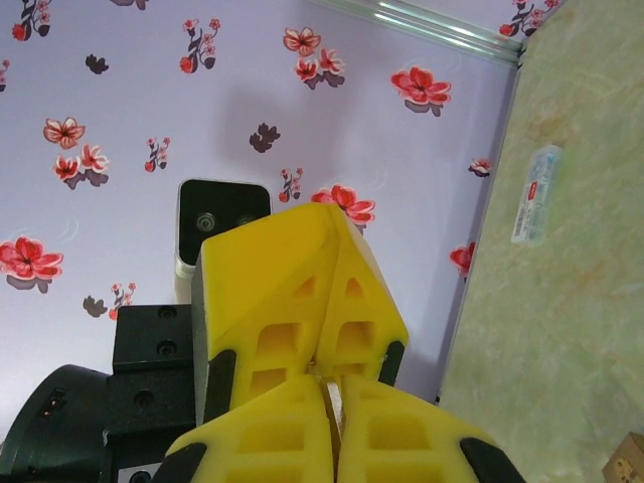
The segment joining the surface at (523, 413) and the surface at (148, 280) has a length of 59.4 centimetres.
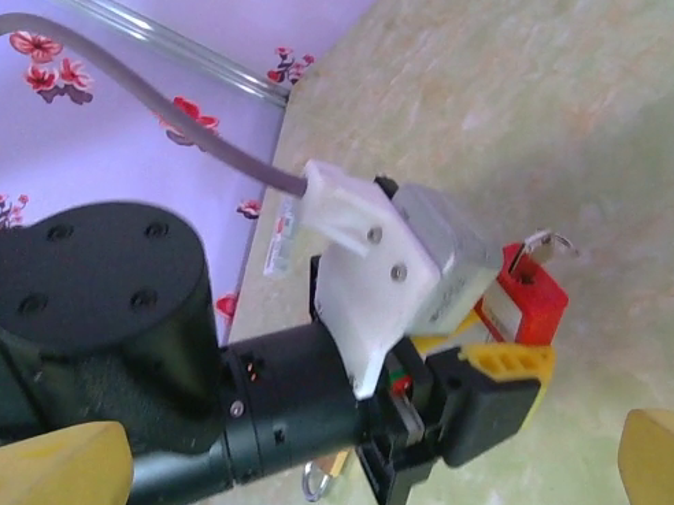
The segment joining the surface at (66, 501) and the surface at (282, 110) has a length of 100.2 centimetres.
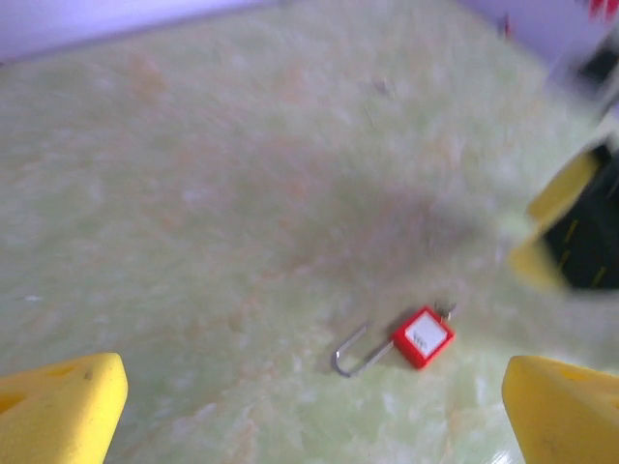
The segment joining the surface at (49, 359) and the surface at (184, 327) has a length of 10.9 centimetres.
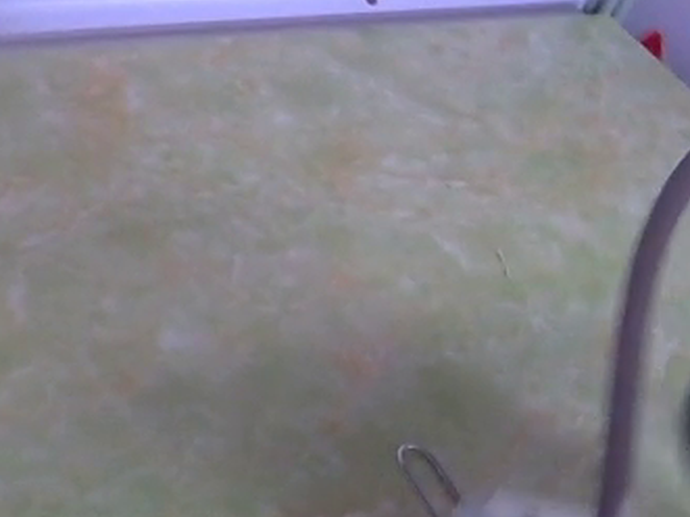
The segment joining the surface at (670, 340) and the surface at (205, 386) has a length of 34.5 centimetres.
